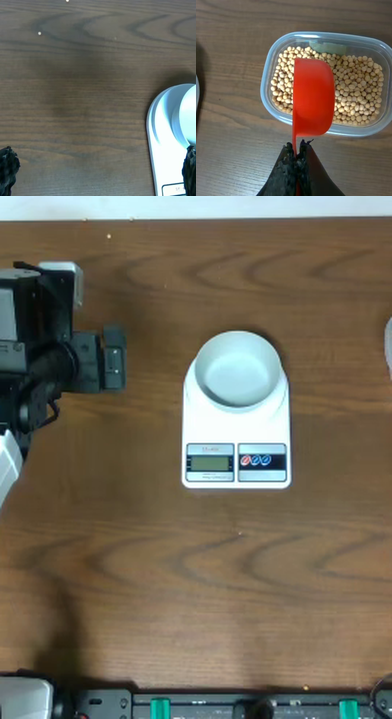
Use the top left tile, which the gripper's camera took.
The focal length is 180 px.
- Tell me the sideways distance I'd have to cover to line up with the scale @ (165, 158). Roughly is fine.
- Right: 102 mm.
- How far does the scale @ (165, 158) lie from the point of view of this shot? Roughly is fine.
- Roughly 281 mm.
